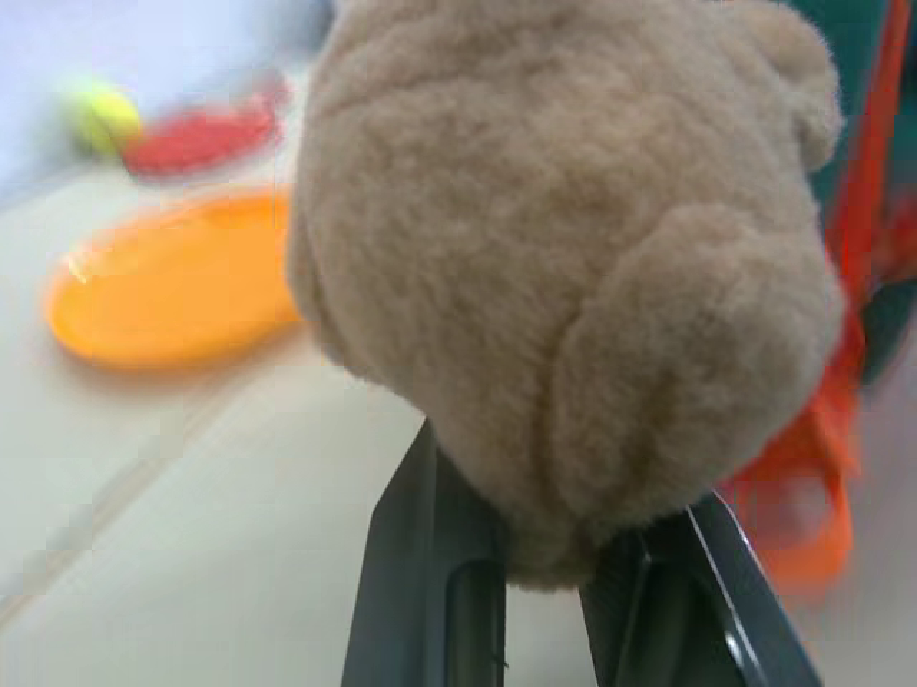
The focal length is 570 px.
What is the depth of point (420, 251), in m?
0.055
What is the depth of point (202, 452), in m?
0.271
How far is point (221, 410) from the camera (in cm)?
29.2
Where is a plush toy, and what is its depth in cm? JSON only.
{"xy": [575, 259], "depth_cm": 5.3}
